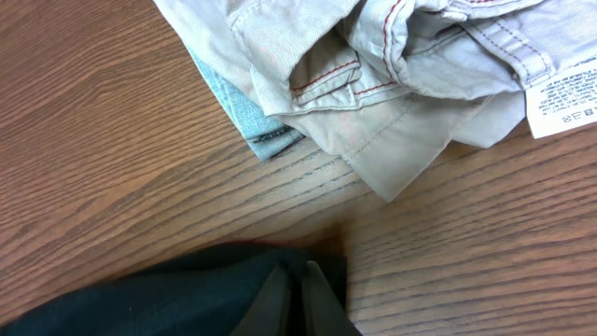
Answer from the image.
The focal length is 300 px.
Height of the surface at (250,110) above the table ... 4 centimetres.
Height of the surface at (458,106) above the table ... 7 centimetres.
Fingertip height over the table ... 12 centimetres.
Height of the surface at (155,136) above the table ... 0 centimetres.
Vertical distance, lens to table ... 22 centimetres.
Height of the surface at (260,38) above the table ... 10 centimetres.
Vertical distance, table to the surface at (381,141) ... 7 centimetres.
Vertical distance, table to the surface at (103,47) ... 0 centimetres.
